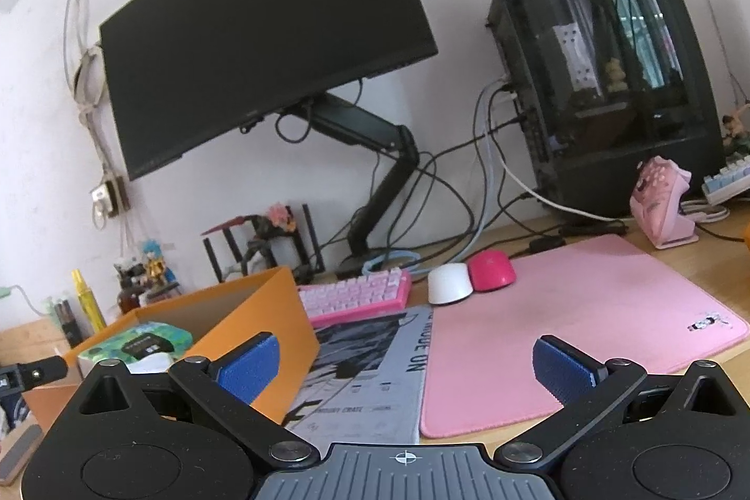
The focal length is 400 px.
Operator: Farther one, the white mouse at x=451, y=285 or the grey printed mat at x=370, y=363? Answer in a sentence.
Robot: Between the white mouse at x=451, y=285 and the grey printed mat at x=370, y=363, the more distant from the lens is the white mouse.
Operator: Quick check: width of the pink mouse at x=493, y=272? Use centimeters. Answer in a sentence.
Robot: The breadth of the pink mouse at x=493, y=272 is about 5.7 cm.
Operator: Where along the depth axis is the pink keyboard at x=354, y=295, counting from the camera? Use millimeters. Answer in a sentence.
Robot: The distance from the camera to the pink keyboard at x=354, y=295 is 561 mm.
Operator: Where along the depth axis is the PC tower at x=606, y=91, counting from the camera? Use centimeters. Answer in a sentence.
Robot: The PC tower at x=606, y=91 has a depth from the camera of 55.7 cm.
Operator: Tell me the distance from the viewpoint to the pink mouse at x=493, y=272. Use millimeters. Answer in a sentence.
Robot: The pink mouse at x=493, y=272 lies at roughly 494 mm from the camera.
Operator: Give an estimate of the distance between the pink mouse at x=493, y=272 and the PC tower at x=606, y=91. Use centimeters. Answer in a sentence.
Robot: The distance of the pink mouse at x=493, y=272 from the PC tower at x=606, y=91 is about 36.7 cm.
